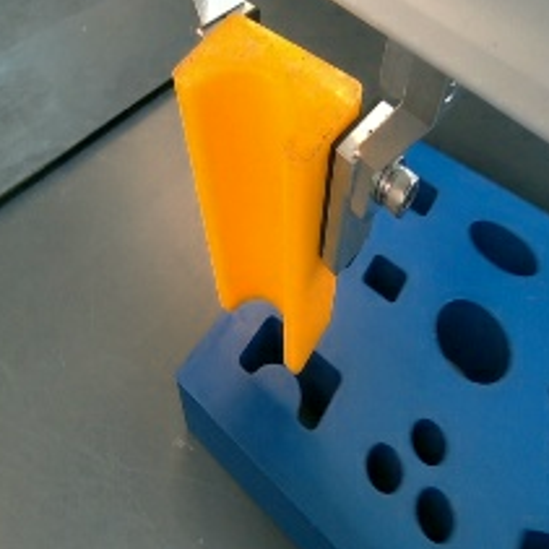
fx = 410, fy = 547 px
Camera distance of the point at 186,409?
Answer: Approximately 23.5 centimeters.
What's the z-distance of the point at 467,448 from the camera?
Answer: Approximately 20.6 centimeters.
I need the actual distance from the point at 472,313 to the point at 186,409, not the on-screen one.
Answer: Approximately 18.0 centimeters.
Tell me the distance between the point at 459,391 and the point at 37,404.
Answer: Approximately 25.7 centimeters.
How far from the camera would you say the point at 37,404 is?
Answer: Approximately 25.9 centimeters.
what is distance of the point at 472,313 to the camera
Answer: Approximately 25.4 centimeters.
Depth-wise, the point at 329,526 or the point at 459,391: which comes first?
Answer: The point at 329,526.
distance camera the point at 386,251
Answer: Approximately 26.6 centimeters.
